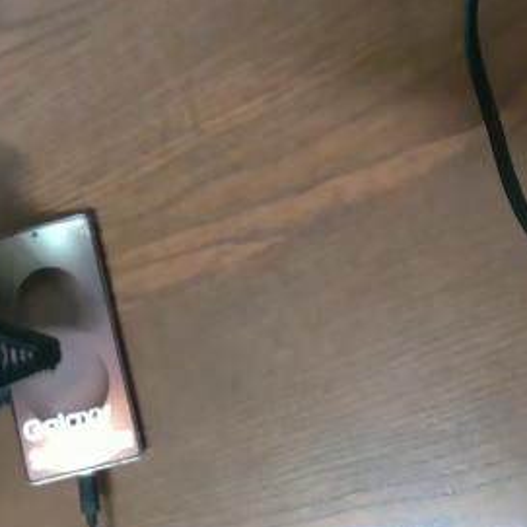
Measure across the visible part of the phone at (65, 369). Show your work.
Actual size: about 16.9 cm
Edges: (36, 226), (87, 473)
Apparent size = sqrt((87 - 36)^2 + (473 - 226)^2) = 252 px
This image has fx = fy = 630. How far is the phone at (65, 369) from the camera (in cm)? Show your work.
Distance from the camera = focal length * actual size / apparent size = 630 * 16.9 / 252 = 42.2 cm
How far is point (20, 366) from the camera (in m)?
0.362
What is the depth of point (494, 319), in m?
0.332
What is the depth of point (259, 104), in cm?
38.3
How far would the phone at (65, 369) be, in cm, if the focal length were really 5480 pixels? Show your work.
Distance from the camera = focal length * actual size / apparent size = 5480 * 16.9 / 252 = 367.5 cm
